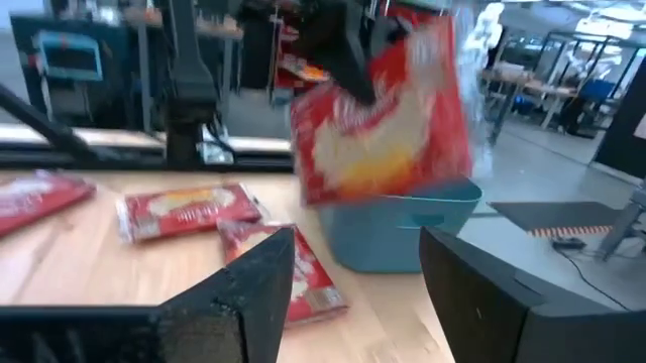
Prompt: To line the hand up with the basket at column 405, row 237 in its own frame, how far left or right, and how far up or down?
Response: Right: 8.0 cm and down: 13.0 cm

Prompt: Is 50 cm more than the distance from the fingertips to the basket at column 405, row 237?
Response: Yes

